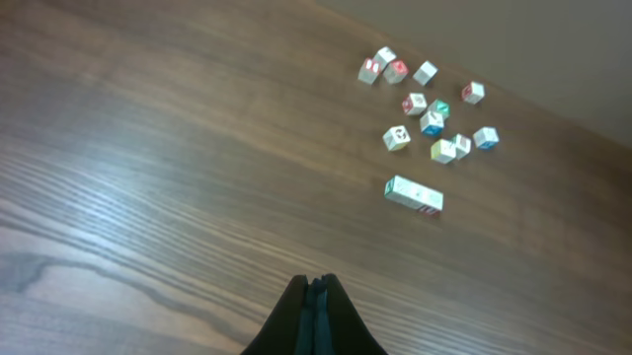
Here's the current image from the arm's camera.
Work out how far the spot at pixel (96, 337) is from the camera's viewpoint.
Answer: approximately 13.5 in
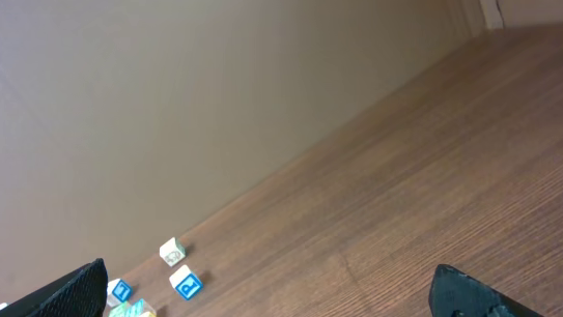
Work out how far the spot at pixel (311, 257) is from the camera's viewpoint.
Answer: approximately 15.4 in
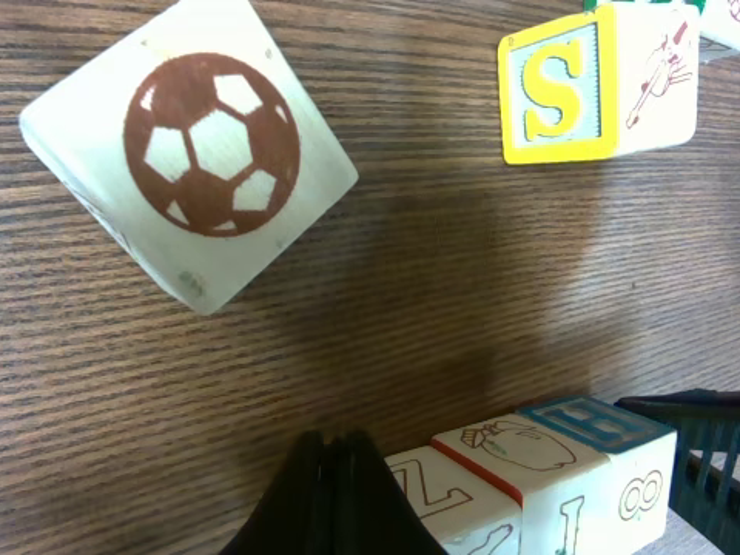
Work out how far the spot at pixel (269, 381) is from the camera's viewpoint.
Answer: approximately 3.9 in
